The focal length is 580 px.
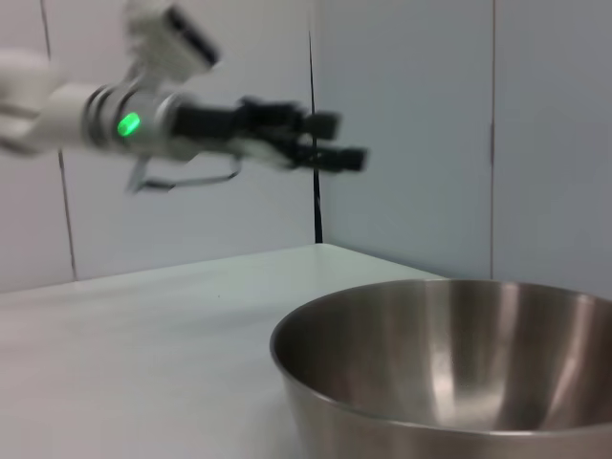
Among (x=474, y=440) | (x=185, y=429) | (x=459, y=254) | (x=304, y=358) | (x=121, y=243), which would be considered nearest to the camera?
(x=474, y=440)

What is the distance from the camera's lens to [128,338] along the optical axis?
0.61 meters

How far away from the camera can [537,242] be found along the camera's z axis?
647 millimetres

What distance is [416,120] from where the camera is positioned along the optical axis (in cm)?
80.0

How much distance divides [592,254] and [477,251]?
16.1 centimetres

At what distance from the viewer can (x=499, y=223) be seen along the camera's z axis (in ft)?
2.27

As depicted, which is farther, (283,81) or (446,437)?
(283,81)

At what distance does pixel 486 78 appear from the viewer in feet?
2.23

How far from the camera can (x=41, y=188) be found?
827mm

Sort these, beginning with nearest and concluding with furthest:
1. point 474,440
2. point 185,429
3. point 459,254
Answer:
point 474,440, point 185,429, point 459,254

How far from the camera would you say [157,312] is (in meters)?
0.70

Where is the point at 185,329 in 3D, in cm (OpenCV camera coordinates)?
(-13.8, 10.7, 63.0)

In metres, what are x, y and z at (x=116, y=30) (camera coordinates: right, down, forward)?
(-0.283, -0.289, 0.842)

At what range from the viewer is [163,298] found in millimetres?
754

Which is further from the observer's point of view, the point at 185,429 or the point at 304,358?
the point at 185,429

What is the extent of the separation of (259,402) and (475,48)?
18.92 inches

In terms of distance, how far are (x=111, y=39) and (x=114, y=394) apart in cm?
56.2

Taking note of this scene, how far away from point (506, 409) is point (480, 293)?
80mm

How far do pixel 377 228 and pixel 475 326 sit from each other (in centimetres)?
51.9

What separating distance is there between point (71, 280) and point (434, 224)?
1.761ft

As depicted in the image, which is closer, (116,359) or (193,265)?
(116,359)

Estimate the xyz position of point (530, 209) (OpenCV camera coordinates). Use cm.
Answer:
(24.2, -2.3, 64.9)

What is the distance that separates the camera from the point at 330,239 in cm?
107.0
